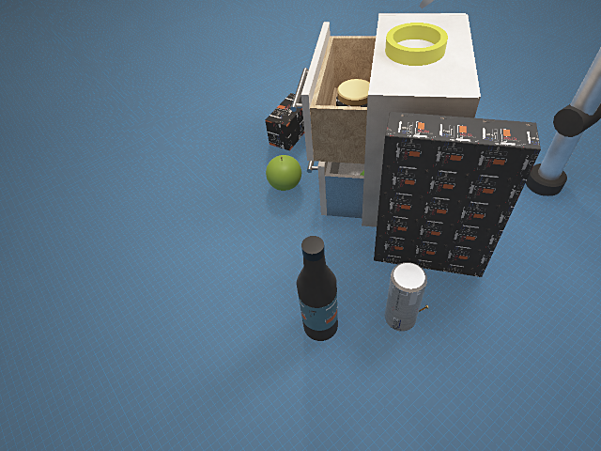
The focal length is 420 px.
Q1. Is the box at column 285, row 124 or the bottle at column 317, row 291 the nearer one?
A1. the bottle

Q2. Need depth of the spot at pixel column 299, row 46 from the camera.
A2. 1358 mm

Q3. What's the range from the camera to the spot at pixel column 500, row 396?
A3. 625 mm

